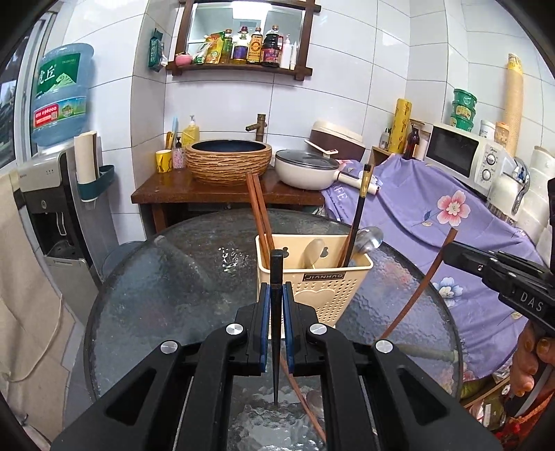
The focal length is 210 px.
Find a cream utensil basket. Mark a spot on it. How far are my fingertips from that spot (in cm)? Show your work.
Where the fingertips would meet: at (276, 288), depth ≈ 13.1 cm
Cream utensil basket: at (326, 288), depth ≈ 25.4 cm
Forward = object depth − fingertip depth = 25.4 − 13.1 = 12.3 cm
Right of the fingertips ≈ 6.2 cm
Down from the fingertips ≈ 3.4 cm
Total distance = √(forward² + right² + down²) = √(12.3² + 6.2² + 3.4²) = 14.2 cm
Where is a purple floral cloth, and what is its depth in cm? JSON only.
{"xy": [419, 201], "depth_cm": 81.1}
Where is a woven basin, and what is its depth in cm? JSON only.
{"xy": [220, 162], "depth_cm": 73.5}
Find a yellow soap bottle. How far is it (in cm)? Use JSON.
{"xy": [191, 133], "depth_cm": 96.0}
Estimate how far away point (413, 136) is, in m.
0.898
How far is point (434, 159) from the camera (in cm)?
83.4
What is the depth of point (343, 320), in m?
0.355
